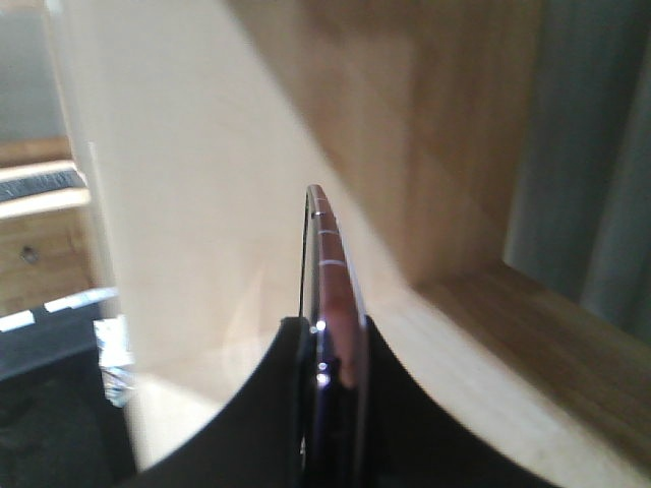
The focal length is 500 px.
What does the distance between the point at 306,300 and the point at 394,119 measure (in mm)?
246

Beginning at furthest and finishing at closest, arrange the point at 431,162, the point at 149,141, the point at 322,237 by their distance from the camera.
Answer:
the point at 431,162
the point at 149,141
the point at 322,237

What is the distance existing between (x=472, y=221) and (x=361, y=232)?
4.00 inches

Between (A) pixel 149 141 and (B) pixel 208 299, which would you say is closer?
(A) pixel 149 141

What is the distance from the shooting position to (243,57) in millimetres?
266

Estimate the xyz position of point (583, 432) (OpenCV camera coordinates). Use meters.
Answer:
(0.129, 0.102, 0.252)

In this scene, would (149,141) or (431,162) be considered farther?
(431,162)

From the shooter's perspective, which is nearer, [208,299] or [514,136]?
[208,299]

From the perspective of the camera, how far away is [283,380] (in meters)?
0.086

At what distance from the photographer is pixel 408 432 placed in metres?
0.071

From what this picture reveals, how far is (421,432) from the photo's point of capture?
0.071 meters

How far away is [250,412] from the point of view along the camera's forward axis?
76mm

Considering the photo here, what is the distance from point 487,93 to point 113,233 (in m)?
0.261

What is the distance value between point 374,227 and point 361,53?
114 mm

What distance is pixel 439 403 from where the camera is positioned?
0.272 meters

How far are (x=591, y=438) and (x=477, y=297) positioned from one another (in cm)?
13.3

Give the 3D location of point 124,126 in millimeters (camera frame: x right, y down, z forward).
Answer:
(-98, -50, 250)

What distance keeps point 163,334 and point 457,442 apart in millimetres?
259

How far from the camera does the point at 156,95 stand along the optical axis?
9.92 inches

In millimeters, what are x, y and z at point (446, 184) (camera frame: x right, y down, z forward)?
(88, -32, 364)

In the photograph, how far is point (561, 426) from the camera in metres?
0.256

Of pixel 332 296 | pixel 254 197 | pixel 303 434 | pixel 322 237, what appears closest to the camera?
pixel 303 434

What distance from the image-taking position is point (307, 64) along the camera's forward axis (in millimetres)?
284
